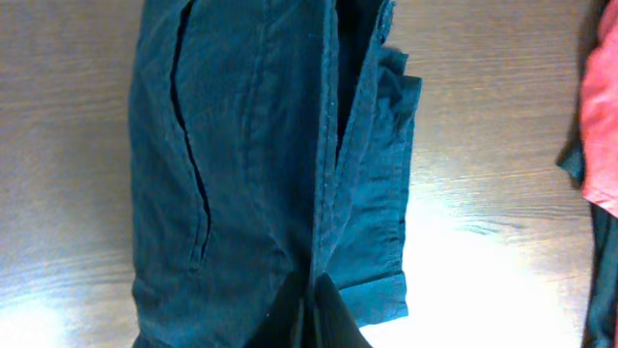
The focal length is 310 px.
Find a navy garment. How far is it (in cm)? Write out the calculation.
Position in the image: (271, 163)
Edges: (131, 173), (408, 173)
Size in pixels = 408 - 131 = 277 px
True size: about 28.3 cm
Distance = focal length * true size / size in pixels = 310 * 28.3 / 277 = 31.7 cm
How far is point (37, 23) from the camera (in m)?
0.275
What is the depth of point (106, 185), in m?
0.299
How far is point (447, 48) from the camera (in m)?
0.337
